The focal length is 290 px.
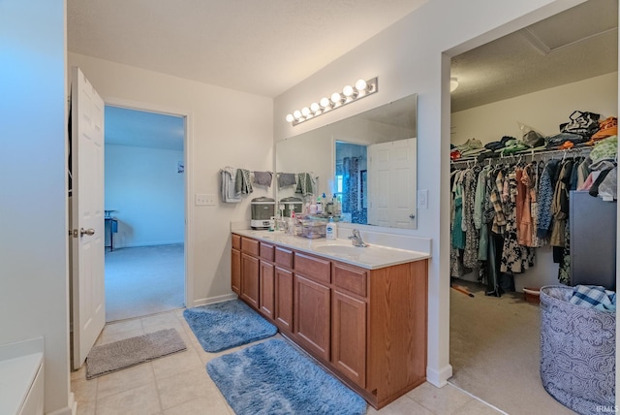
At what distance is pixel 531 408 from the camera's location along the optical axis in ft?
5.03

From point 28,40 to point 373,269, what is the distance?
2057 millimetres

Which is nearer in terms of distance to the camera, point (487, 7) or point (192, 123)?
point (487, 7)

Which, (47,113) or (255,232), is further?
(255,232)

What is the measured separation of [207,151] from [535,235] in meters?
3.52

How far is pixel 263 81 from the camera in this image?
3037 millimetres

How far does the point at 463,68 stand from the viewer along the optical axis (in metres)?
2.71

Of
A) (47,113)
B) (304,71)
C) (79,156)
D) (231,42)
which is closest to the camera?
(47,113)

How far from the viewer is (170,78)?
2906 mm

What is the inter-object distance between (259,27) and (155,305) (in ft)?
9.39

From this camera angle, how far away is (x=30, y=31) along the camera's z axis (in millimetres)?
1399

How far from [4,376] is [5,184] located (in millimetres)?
858

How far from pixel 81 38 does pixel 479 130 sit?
4335mm

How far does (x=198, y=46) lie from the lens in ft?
7.68

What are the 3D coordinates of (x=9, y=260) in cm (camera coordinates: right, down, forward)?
(-145, 25, 138)

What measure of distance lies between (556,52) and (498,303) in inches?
96.2

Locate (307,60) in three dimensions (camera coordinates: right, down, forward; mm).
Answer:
(-22, -1323, 2582)

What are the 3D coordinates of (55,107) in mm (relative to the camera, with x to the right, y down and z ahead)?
(-1292, -509, 1455)

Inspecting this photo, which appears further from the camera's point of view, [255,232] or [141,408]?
[255,232]

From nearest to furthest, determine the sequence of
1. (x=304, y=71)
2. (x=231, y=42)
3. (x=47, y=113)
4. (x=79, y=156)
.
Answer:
1. (x=47, y=113)
2. (x=79, y=156)
3. (x=231, y=42)
4. (x=304, y=71)

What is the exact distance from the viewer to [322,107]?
2711 millimetres

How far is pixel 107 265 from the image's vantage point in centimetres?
494

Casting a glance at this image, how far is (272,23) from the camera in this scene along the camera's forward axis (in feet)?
6.70
